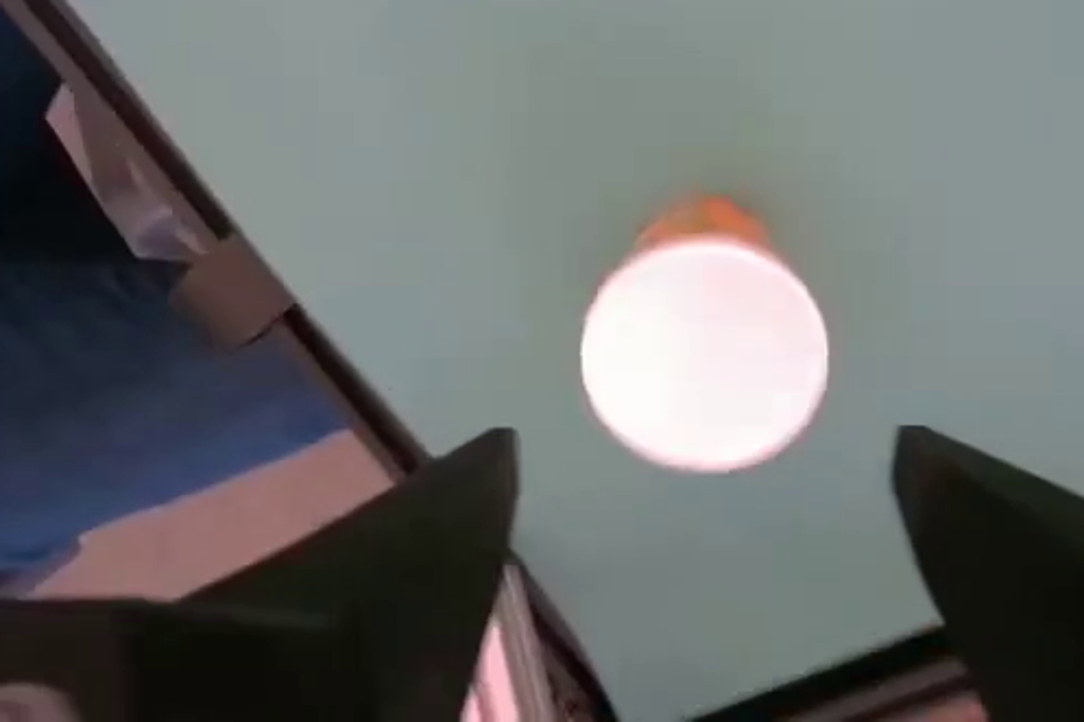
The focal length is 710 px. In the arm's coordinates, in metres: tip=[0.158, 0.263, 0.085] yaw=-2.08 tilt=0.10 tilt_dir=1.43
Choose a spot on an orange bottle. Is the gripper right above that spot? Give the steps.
Orange bottle: pixel (703, 347)
Spot straight below the gripper: (704, 401)
Gap right in the image ≈ -0.001 m
Gap up in the image ≈ 0.011 m
Image right, in the arm's axes = (cos(yaw), sin(yaw)) = (cos(-2.08), sin(-2.08)) = (-0.487, -0.873)
Image up, in the arm's axes = (-sin(yaw), cos(yaw)) = (0.873, -0.487)
Move = gap right × image right + gap up × image up = -0.001 × (-0.487, -0.873) + 0.011 × (0.873, -0.487) = (0.010, -0.004) m
New position = tip + move = (0.158, 0.263) + (0.010, -0.004) = (0.168, 0.259) m
Distance to move = √(0.010² + (-0.004)²) = 0.011 m
Lined up (within 0.02 m)? 0.011 < 0.02, so yes
